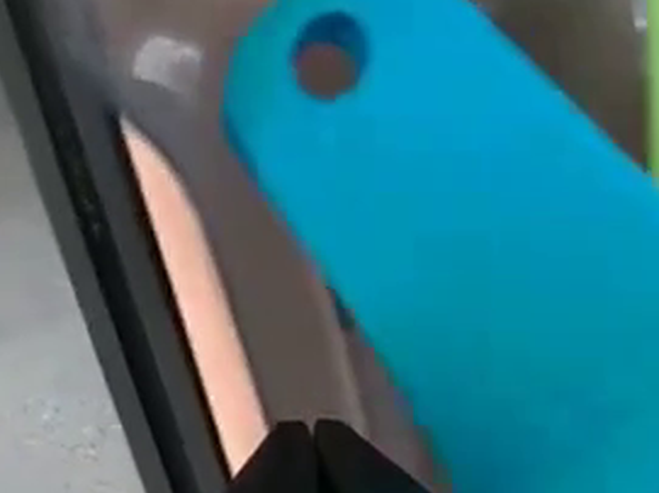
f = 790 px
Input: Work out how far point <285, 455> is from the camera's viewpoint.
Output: Looks like 9.0 centimetres.
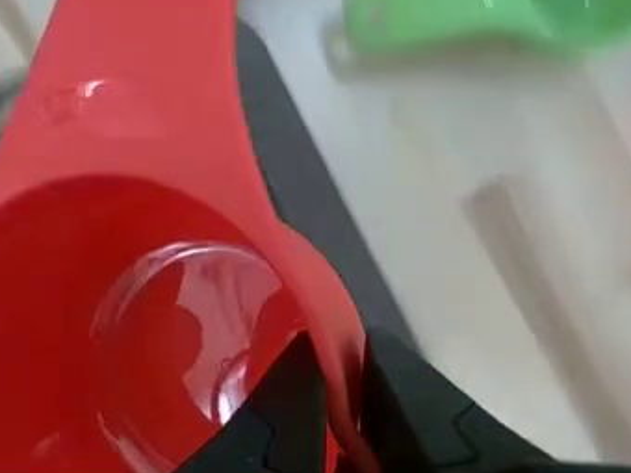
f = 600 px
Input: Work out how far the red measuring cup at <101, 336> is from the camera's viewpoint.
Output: Looks like 13.4 centimetres.
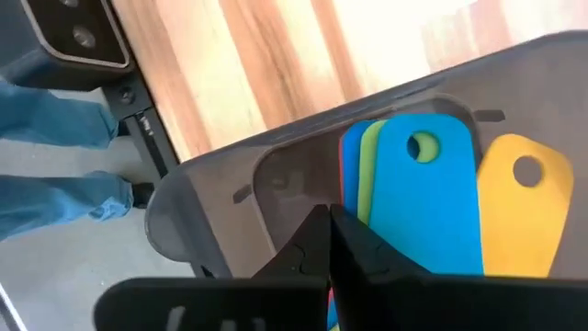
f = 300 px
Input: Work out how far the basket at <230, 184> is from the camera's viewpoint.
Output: Looks like 17.0 centimetres.
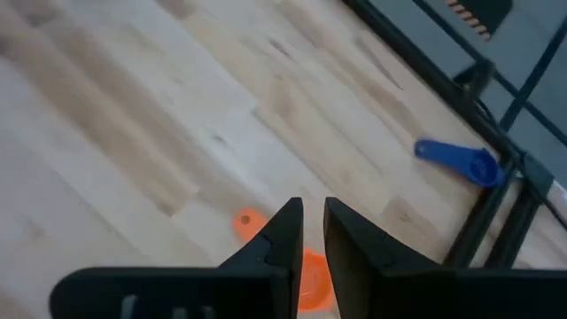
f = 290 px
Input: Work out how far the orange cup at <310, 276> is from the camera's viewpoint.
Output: Looks like 31.5 centimetres.
